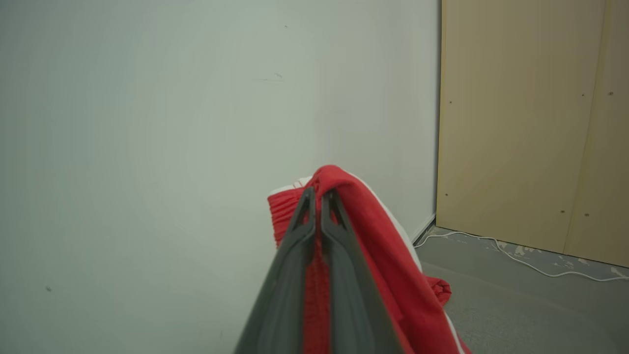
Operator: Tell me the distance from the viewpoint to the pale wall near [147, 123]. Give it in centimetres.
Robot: 25.5 centimeters
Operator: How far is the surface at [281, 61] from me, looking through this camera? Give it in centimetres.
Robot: 35.0 centimeters
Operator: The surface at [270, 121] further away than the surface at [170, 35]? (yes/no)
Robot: Yes
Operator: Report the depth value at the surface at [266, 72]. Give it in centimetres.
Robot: 33.0 centimeters
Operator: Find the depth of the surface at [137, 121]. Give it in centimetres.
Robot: 25.4 centimeters
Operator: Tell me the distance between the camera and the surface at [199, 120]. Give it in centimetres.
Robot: 27.3 centimeters
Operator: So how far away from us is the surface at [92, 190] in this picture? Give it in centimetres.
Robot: 24.5 centimeters
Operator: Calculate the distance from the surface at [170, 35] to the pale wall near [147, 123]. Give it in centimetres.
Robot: 10.6 centimeters
